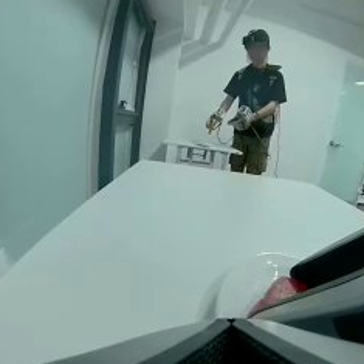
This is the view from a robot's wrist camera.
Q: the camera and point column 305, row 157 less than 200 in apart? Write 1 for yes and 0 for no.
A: 1
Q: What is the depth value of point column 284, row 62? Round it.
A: Maybe 291 cm.
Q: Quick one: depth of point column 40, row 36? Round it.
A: Somewhere near 68 cm.
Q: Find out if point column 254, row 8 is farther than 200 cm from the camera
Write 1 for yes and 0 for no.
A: 1
